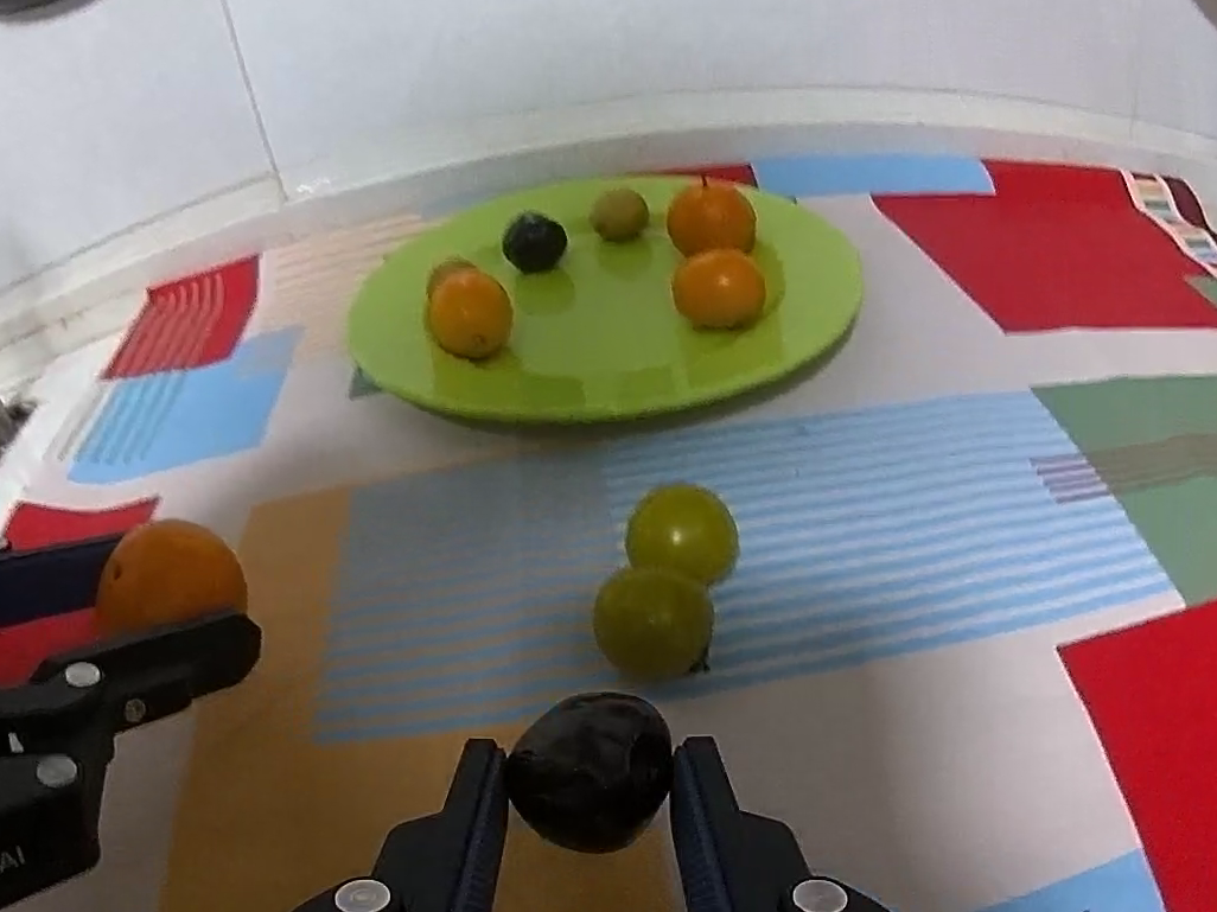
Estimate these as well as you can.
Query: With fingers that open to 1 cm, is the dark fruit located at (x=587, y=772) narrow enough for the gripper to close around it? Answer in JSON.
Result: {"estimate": false}
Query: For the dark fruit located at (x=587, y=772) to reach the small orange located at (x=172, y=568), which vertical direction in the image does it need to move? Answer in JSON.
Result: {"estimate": "up"}
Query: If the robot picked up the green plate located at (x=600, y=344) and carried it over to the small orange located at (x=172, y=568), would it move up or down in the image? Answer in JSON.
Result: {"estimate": "down"}
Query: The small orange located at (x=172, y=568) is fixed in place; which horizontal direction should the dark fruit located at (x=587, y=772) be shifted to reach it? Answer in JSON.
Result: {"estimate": "left"}
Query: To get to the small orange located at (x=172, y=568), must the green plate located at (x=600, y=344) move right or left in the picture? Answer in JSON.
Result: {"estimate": "left"}
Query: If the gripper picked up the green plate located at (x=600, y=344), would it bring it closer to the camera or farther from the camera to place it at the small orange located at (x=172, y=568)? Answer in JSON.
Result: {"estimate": "closer"}
